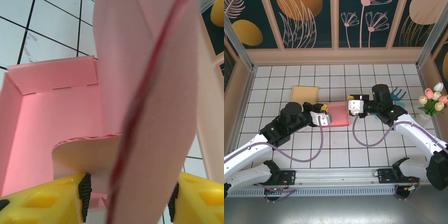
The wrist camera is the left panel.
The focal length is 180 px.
Tell me if the upright wall at (157, 117) is nearer to the camera than 3 centimetres. (Y/N)
Answer:
N
How far does the camera sit from the spot at pixel (128, 145) (centimeters)? Digits only.
Answer:
7
What's the distance from my viewpoint to the spot at pixel (166, 163) (centimeters)? Digits only.
Answer:
7
please estimate depth for the spot at pixel (142, 116)
(in centimeters) Digits only.
Answer:
6
The spot at pixel (201, 164) and the spot at pixel (171, 147): which of them is farther from the lens?
Answer:
spot at pixel (201, 164)
How far into the scene is the spot at pixel (30, 51), counting from the camera (centimeters)? Digits only.
Answer:
34
Could you tell me how far apart the upright wall at (157, 117) and the spot at pixel (166, 163) really are (centimeters)? Digits only.
Answer:
2
Need depth of the spot at pixel (182, 151) from the camera. (in centimeters) Digits only.
Answer:
7
